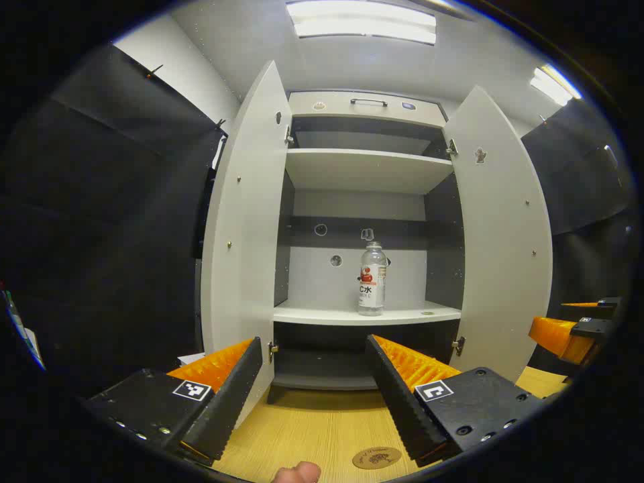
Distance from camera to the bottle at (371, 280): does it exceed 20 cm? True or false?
True.
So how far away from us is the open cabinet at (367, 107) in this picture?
50.7 cm.
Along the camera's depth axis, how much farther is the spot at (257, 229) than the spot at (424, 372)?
It's 25.0 cm deeper.
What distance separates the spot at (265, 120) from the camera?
Somewhere near 32.0 cm.
